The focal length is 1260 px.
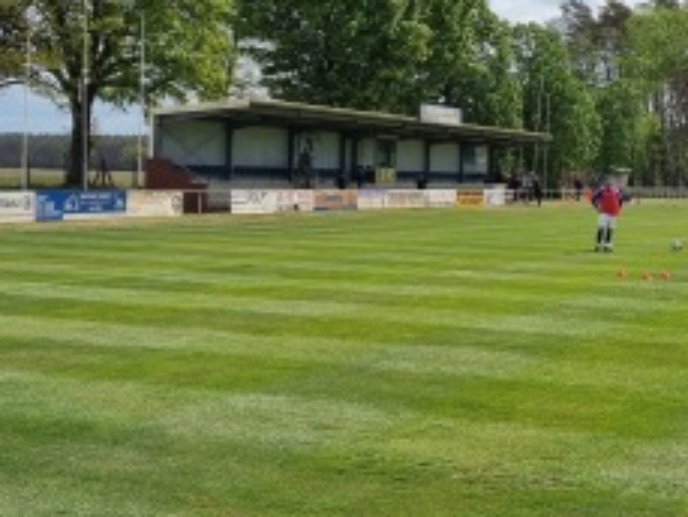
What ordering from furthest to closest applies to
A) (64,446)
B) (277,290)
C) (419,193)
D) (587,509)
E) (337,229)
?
(419,193) → (337,229) → (277,290) → (64,446) → (587,509)

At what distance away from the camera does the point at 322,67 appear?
71950mm

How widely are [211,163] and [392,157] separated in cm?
1659

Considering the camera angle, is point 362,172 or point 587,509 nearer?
point 587,509

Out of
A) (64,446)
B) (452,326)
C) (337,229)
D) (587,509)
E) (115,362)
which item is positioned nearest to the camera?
(587,509)

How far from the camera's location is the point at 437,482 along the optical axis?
7.91 m

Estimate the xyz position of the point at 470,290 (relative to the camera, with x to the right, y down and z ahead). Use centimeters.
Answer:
(205, 51, 2046)

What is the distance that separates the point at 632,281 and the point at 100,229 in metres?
21.1

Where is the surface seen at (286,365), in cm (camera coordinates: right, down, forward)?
(-56, 104, 1252)

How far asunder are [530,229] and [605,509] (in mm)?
36758

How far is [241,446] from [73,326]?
7.02m

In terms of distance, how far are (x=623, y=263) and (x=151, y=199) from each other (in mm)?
25204

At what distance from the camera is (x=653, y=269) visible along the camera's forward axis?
82.5 ft

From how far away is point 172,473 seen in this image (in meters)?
8.09

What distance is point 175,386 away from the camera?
11.3m

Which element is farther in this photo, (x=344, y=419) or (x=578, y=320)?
(x=578, y=320)

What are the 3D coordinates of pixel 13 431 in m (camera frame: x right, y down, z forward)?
(-2.39, 1.25, 9.34)

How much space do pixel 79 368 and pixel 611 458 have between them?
570cm

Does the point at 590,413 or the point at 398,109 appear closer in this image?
the point at 590,413

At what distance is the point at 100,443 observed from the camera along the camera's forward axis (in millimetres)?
8981

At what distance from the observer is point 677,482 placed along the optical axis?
7952 millimetres

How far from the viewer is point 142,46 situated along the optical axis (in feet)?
186

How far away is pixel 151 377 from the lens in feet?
38.6
